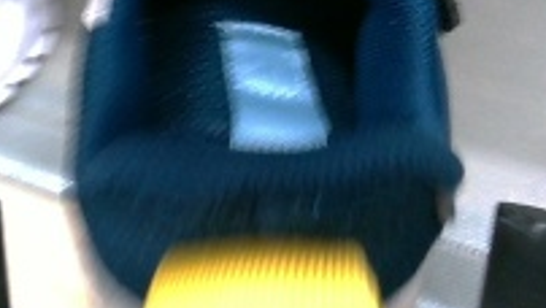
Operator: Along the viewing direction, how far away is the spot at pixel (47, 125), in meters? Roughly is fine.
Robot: 0.20 meters
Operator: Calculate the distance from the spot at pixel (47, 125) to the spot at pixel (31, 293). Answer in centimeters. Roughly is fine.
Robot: 6 centimeters
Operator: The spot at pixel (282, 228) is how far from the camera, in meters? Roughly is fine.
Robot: 0.10 meters
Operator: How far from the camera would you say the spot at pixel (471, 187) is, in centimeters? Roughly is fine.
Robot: 19 centimeters
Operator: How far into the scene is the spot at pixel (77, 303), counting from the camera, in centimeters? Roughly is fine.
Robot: 17 centimeters
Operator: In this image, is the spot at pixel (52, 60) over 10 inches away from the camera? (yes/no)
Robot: no
